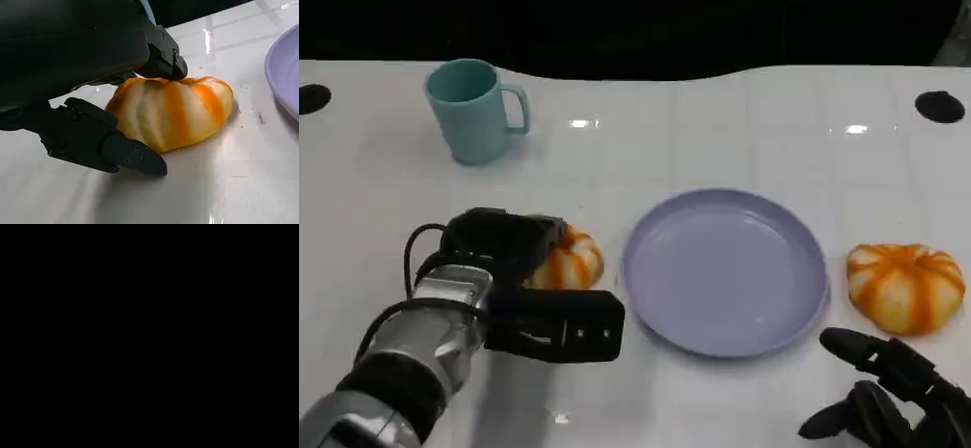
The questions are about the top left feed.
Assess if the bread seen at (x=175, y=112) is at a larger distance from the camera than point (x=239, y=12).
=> No
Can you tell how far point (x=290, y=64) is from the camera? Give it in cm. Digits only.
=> 14.7
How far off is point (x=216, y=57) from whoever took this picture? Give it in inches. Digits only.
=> 9.2
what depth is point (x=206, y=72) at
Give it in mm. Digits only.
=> 215
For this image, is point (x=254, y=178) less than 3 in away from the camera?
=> No
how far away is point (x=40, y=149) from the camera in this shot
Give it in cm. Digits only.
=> 22.2
